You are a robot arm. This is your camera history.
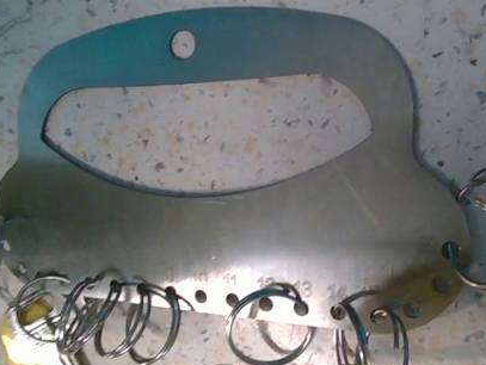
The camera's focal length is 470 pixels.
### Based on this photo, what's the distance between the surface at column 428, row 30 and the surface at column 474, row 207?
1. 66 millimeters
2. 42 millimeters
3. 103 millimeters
2.

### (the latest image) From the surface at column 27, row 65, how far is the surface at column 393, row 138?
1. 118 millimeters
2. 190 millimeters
1.

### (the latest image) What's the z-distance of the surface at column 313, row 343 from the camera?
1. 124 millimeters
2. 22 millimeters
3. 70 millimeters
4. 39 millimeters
1.

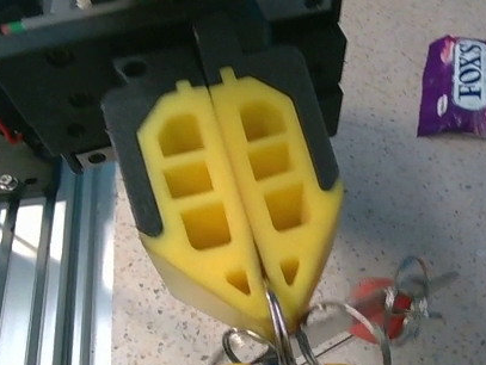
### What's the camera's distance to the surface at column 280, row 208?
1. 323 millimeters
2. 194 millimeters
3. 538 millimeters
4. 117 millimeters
4.

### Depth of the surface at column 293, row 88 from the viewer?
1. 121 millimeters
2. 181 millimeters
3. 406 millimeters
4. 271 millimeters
1.

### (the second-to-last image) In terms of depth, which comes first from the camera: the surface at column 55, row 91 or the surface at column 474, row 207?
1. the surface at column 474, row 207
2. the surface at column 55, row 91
1.

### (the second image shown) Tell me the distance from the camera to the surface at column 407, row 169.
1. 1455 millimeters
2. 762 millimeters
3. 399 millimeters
3.

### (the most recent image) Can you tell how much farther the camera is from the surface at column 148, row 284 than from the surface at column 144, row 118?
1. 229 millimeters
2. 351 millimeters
1.

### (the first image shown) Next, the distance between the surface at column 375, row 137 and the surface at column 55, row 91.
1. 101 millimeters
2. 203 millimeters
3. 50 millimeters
1.

